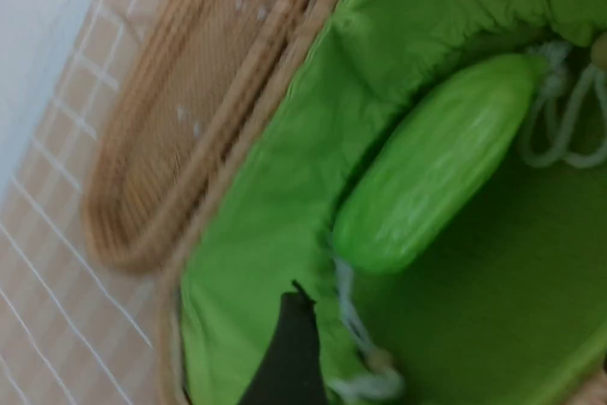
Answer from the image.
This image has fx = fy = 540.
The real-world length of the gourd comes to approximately 11.3 centimeters.
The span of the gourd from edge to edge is 4.3 centimeters.
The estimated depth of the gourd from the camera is 22.6 centimeters.
